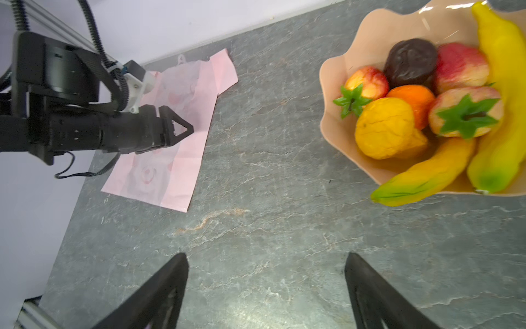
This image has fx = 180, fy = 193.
For alignment with the peach wavy-edged bowl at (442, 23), how should the TCP move sideways and vertically in the tool frame?
Answer:
right by 237 mm / up by 127 mm
